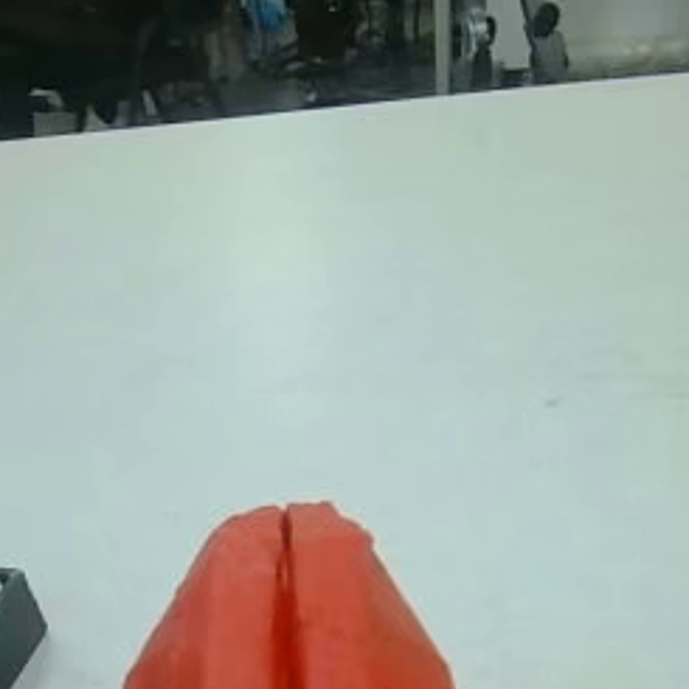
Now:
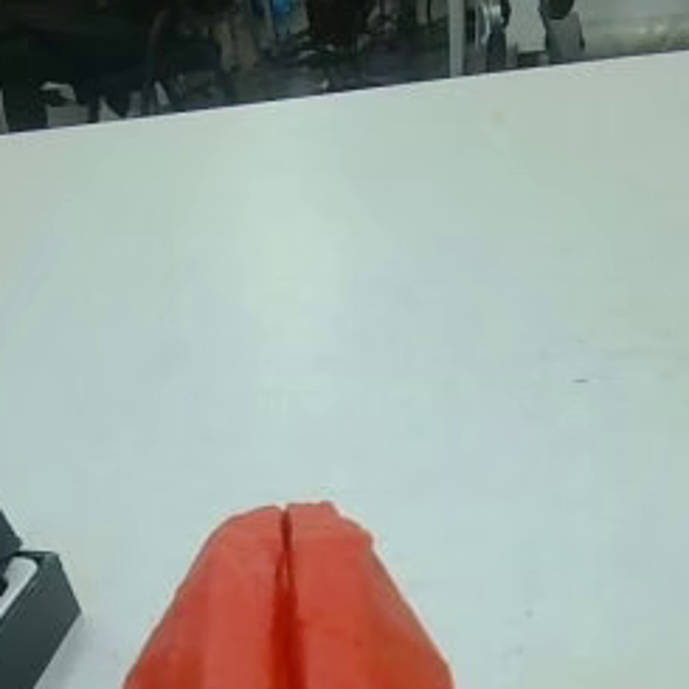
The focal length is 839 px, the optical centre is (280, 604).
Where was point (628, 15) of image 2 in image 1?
[612, 35]
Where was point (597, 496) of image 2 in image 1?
[567, 518]
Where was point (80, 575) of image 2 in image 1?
[46, 594]
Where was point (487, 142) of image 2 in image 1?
[468, 160]
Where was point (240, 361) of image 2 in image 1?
[217, 375]
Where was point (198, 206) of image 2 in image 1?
[179, 219]
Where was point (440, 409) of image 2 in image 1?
[414, 427]
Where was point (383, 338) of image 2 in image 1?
[360, 356]
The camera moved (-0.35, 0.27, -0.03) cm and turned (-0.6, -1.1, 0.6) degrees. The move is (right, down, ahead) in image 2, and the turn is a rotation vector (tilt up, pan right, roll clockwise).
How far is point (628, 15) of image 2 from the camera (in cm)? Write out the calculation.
Match in image 1: (612, 35)
Lens distortion: small
Without the rotation = (612, 35) rotated by (0.6, 1.1, -0.6) degrees = (627, 14)
Parallax in x = 627 - 628 = -1 px, too small to triangulate
Depth ≈ 284.7 cm
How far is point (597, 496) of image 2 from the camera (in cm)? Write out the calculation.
Match in image 1: (567, 518)
Lens distortion: small
Without the rotation = (567, 518) rotated by (0.6, 1.1, -0.6) degrees = (584, 505)
Parallax in x = 584 - 597 = -13 px
Pixels from centre = 584 - 280 = 304 px
Depth = (focal length · move right - pixels from centre · move ahead) / parallax = (839 · (-0.35) - 304 · (-0.03)) / (-13) = (-293.65 - (-9.12)) / (-13) = -284.53 / (-13) = 21.9 cm
